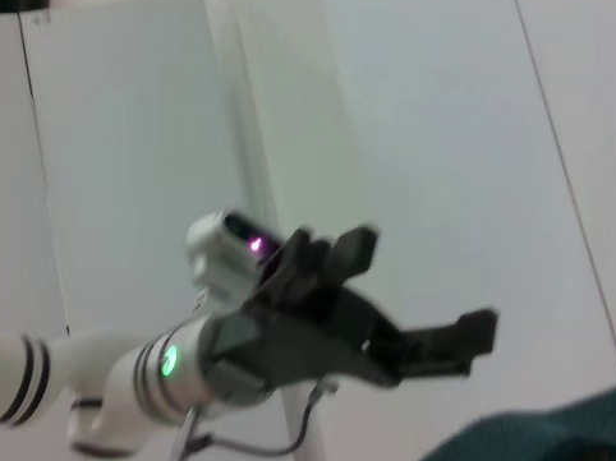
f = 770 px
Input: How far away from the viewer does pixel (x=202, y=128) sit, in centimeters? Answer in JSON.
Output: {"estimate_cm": 147.1}
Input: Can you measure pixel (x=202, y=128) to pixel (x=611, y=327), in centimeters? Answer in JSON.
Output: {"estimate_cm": 94.1}
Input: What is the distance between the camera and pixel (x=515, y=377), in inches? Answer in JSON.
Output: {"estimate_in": 32.9}
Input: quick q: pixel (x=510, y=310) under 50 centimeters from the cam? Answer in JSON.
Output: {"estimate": false}
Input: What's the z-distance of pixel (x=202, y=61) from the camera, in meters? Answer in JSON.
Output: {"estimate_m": 1.501}
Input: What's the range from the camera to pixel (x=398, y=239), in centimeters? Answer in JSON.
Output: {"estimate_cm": 100.9}
